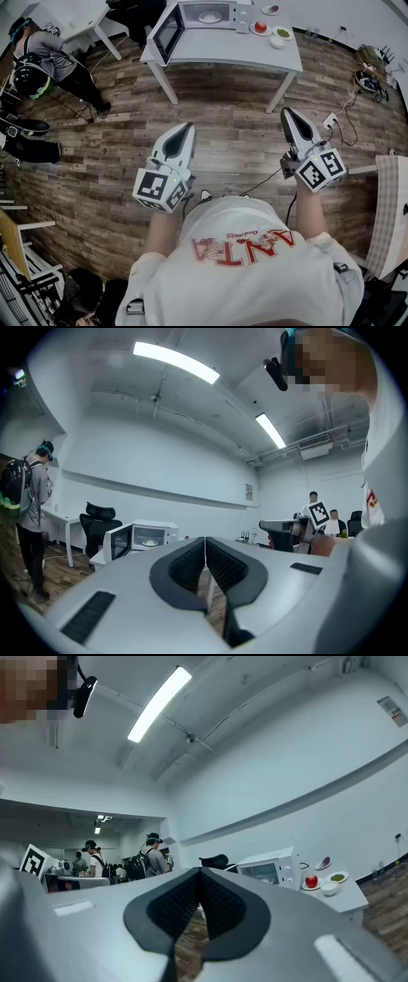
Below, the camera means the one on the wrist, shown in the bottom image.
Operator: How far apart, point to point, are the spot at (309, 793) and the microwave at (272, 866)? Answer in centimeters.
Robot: 125.8
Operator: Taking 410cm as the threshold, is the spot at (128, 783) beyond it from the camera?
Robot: No.
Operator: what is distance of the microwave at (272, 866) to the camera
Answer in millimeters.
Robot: 947
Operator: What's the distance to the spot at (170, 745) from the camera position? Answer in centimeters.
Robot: 227.6
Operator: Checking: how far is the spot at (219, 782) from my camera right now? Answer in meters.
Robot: 2.241
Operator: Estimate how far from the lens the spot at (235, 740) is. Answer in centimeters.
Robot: 200.1
